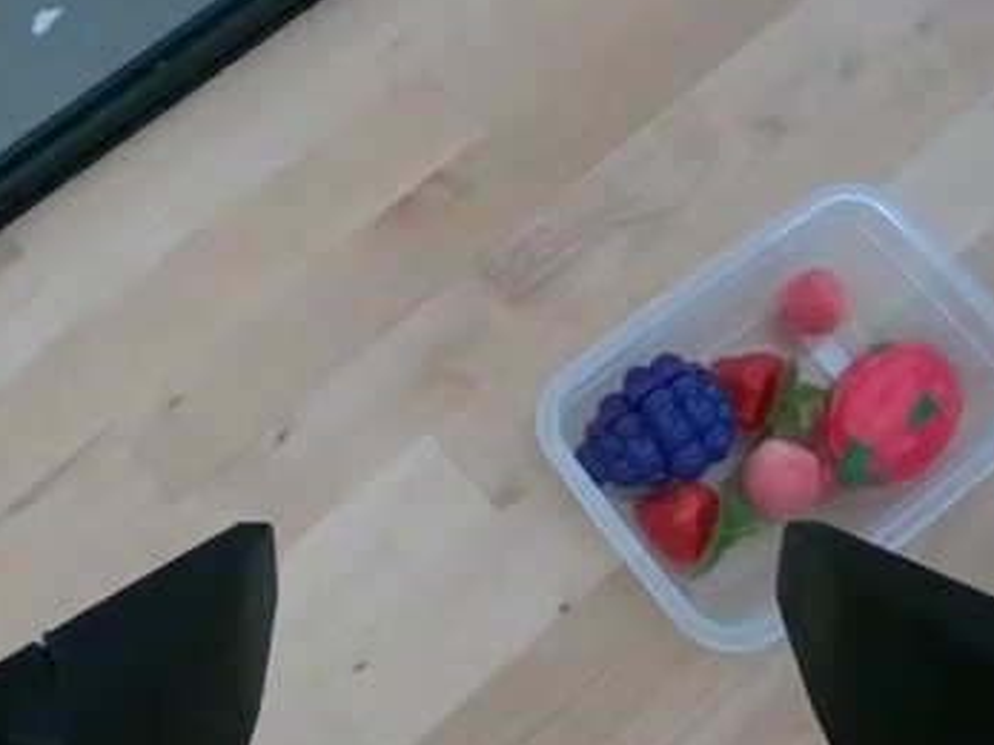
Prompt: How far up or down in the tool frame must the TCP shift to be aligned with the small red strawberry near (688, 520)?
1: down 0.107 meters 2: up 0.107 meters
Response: 1: down 0.107 meters

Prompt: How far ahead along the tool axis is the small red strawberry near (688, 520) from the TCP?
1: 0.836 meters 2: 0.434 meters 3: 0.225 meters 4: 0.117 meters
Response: 3: 0.225 meters

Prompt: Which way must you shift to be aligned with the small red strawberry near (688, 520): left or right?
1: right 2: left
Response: 1: right

